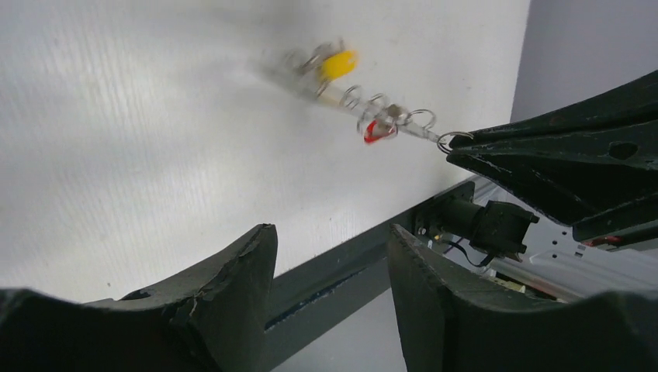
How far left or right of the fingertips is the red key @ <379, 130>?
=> Right by 55 mm.
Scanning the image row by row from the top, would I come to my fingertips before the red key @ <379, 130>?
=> No.
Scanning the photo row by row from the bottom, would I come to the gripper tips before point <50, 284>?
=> No.
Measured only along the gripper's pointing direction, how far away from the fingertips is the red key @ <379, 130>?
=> Around 230 mm.
